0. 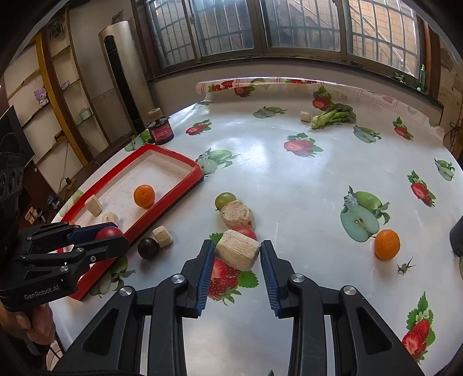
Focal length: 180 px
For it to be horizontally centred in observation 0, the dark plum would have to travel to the right.
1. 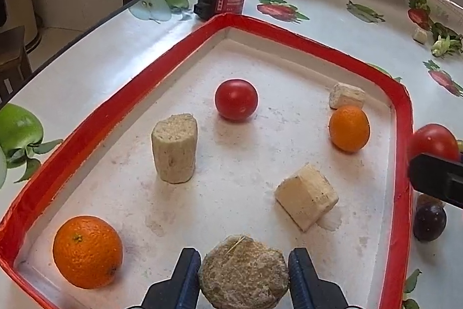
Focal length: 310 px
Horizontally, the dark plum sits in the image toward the right.
